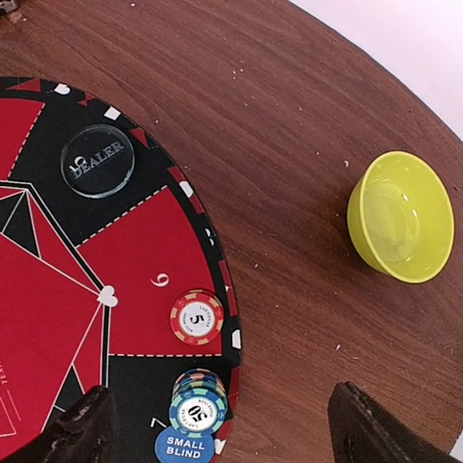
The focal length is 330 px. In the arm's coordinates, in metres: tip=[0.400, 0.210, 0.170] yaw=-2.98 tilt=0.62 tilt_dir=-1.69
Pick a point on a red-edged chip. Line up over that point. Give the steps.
Red-edged chip: pixel (198, 313)
Going straight down, the gripper lands at: (184, 338)
Offset right in the picture ≈ 0.011 m
Offset up in the picture ≈ 0.018 m
Picture right, in the arm's axes = (cos(yaw), sin(yaw)) = (cos(-2.98), sin(-2.98)) = (-0.987, -0.161)
Picture up, in the arm's axes = (-sin(yaw), cos(yaw)) = (0.161, -0.987)
Move = offset right · picture right + offset up · picture up = 0.011 · (-0.987, -0.161) + 0.018 · (0.161, -0.987) = (-0.008, -0.020) m
Goal = tip + move = (0.400, 0.210) + (-0.008, -0.020) = (0.392, 0.190) m
Length of the move = √((-0.008)² + (-0.020)²) = 0.022 m
Already lined up (within 0.02 m)? 0.022 ≥ 0.02, so no
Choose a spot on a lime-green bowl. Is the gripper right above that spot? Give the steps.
Lime-green bowl: pixel (399, 209)
Going straight down, the gripper lands at: (184, 338)
Offset right in the picture ≈ 0.206 m
Offset up in the picture ≈ 0.104 m
Picture right, in the arm's axes = (cos(yaw), sin(yaw)) = (cos(-2.98), sin(-2.98)) = (-0.987, -0.161)
Picture up, in the arm's axes = (-sin(yaw), cos(yaw)) = (0.161, -0.987)
Move = offset right · picture right + offset up · picture up = 0.206 · (-0.987, -0.161) + 0.104 · (0.161, -0.987) = (-0.187, -0.136) m
Goal = tip + move = (0.400, 0.210) + (-0.187, -0.136) = (0.213, 0.074) m
Length of the move = √((-0.187)² + (-0.136)²) = 0.231 m
Lined up (within 0.02 m)? 0.231 ≥ 0.02, so no
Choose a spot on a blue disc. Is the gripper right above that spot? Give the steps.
Blue disc: pixel (174, 448)
Going straight down, the gripper lands at: (184, 338)
Offset right in the picture ≈ -0.011 m
Offset up in the picture ≈ -0.094 m
Picture right, in the arm's axes = (cos(yaw), sin(yaw)) = (cos(-2.98), sin(-2.98)) = (-0.987, -0.161)
Picture up, in the arm's axes = (-sin(yaw), cos(yaw)) = (0.161, -0.987)
Move = offset right · picture right + offset up · picture up = -0.011 · (-0.987, -0.161) + (-0.094) · (0.161, -0.987) = (-0.004, 0.095) m
Goal = tip + move = (0.400, 0.210) + (-0.004, 0.095) = (0.396, 0.305) m
Length of the move = √((-0.004)² + 0.095²) = 0.095 m
Lined up (within 0.02 m)? 0.095 ≥ 0.02, so no
